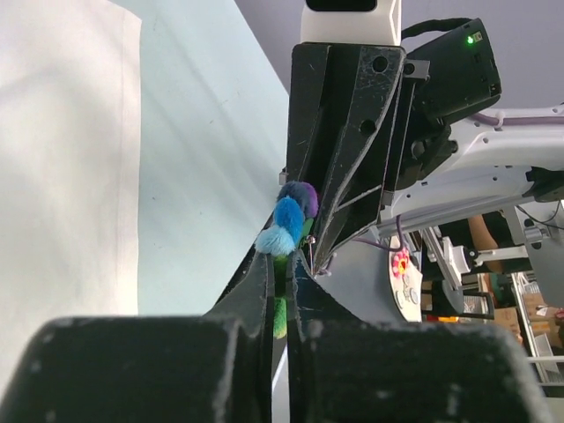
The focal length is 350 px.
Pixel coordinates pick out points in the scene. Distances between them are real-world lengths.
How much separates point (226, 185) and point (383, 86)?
0.325m

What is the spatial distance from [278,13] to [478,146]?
1.732 feet

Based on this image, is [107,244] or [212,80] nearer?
[107,244]

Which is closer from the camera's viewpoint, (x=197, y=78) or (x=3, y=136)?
(x=3, y=136)

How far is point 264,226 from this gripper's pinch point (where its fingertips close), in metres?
0.372

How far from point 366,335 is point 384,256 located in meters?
0.901

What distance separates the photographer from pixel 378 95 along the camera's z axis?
18.1 cm

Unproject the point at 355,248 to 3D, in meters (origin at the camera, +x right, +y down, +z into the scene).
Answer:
(0.154, 0.076, 0.753)

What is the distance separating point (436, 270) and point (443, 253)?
10.9 cm

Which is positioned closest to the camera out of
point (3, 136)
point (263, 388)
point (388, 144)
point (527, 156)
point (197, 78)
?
point (263, 388)

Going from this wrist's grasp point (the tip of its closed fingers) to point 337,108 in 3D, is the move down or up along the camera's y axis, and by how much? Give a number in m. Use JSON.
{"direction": "up", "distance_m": 0.078}

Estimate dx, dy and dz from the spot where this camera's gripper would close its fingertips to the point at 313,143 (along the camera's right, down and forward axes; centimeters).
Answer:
(1.8, -5.7, 4.2)

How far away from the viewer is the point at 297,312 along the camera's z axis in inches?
3.22

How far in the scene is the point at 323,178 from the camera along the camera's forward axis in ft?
0.642

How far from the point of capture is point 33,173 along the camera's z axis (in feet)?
0.923

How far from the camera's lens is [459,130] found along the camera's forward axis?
339 mm

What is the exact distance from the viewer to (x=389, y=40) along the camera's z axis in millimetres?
193

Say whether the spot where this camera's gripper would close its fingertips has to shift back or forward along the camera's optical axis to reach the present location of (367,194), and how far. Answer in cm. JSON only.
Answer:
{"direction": "forward", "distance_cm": 5.6}

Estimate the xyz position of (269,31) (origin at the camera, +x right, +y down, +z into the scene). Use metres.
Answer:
(-0.033, -0.382, 0.715)

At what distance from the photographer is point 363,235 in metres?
0.805

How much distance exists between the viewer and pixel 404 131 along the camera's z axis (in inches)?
8.33

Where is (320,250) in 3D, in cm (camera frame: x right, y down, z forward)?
(1.7, 1.8, 17.1)

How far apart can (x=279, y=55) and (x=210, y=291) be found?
55.4 centimetres

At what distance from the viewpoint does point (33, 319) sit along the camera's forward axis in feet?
0.834

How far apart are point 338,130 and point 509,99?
661 mm

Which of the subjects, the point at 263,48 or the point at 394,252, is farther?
the point at 394,252

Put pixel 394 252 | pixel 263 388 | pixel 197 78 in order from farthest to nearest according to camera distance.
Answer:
pixel 394 252
pixel 197 78
pixel 263 388
